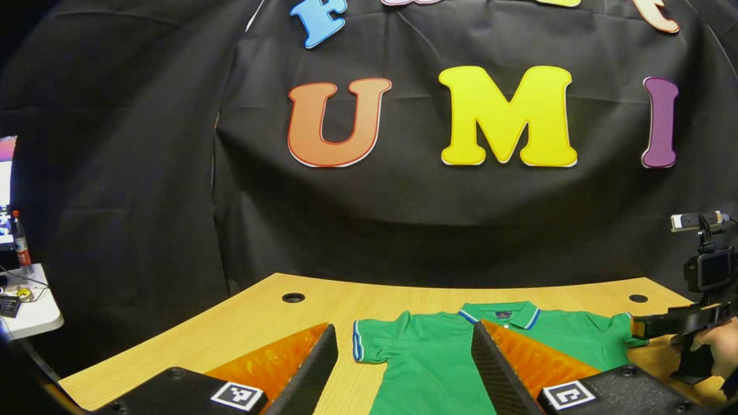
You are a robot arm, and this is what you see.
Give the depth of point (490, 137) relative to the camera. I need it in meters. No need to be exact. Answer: Roughly 0.58 meters.
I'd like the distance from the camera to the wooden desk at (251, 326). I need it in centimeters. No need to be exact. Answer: Roughly 45 centimeters.
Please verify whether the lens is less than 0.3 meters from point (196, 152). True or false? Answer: False.
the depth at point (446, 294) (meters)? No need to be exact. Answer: Roughly 0.58 meters.
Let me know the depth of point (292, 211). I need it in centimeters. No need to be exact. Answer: Roughly 79 centimeters.
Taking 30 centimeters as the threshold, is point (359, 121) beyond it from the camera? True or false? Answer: True.
